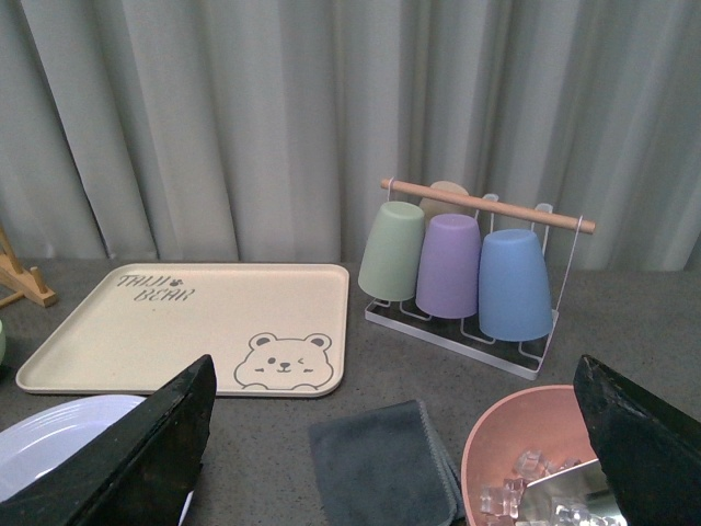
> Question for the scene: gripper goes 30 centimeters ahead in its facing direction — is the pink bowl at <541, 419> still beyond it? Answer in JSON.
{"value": false}
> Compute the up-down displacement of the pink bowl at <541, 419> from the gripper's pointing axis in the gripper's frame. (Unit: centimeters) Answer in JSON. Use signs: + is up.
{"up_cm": -21.7}
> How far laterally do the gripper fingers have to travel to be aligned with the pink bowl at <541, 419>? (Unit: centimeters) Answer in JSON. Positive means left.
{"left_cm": -14.9}
